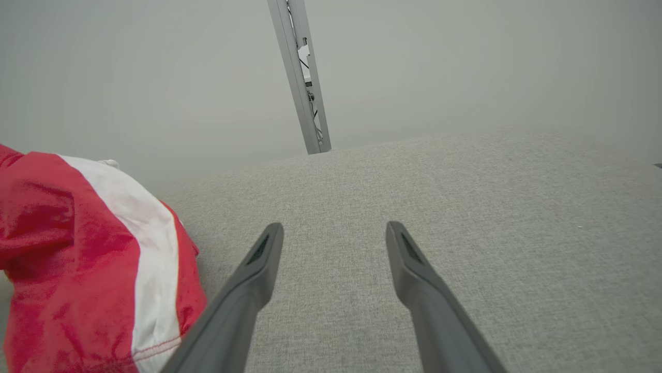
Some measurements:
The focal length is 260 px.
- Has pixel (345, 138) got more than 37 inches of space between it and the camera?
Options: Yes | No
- No
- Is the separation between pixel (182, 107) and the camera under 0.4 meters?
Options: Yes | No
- No
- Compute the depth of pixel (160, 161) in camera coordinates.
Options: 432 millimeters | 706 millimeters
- 706 millimeters
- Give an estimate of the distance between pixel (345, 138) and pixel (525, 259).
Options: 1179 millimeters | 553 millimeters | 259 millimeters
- 553 millimeters
